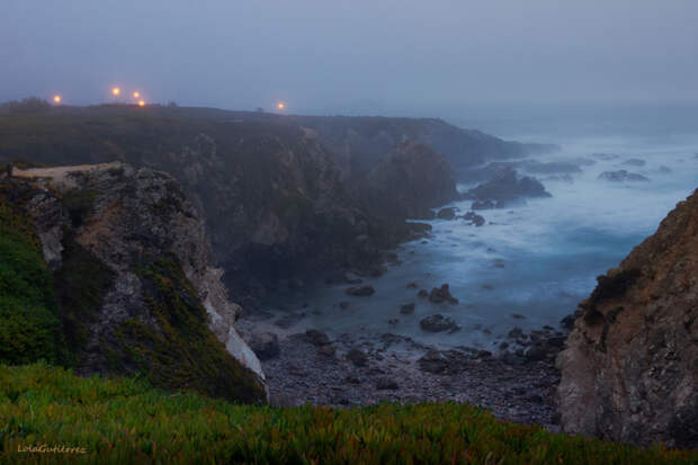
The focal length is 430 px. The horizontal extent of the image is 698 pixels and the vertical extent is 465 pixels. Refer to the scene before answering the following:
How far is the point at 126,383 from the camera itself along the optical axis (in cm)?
730

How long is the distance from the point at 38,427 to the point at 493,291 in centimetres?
4428

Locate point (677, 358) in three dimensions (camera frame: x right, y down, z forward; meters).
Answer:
(10.10, 3.88, 13.20)

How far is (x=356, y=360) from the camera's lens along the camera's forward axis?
29.9 m

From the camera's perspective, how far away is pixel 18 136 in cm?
4528

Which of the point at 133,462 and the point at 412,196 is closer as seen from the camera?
the point at 133,462

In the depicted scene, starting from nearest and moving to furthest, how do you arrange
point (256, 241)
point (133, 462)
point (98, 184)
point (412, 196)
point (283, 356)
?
point (133, 462) → point (98, 184) → point (283, 356) → point (256, 241) → point (412, 196)

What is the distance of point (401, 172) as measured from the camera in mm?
75625

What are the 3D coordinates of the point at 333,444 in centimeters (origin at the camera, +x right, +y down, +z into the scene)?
(-13, 177, 359)

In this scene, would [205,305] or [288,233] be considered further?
[288,233]

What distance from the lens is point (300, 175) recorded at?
61.8m

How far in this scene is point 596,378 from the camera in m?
17.8

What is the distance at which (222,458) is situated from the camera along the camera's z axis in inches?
132

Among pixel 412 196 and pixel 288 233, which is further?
pixel 412 196

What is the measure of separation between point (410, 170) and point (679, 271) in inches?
2420

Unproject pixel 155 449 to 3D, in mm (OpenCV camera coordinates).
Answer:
(-1535, 1728, 3410)

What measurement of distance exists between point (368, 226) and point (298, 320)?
21.3 meters

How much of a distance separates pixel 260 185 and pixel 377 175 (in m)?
26.5

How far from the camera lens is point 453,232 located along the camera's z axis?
65.1 meters

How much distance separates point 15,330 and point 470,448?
9832 millimetres

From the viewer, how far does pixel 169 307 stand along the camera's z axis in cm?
1582

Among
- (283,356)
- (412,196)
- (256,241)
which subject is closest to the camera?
(283,356)

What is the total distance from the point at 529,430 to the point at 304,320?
34.7m
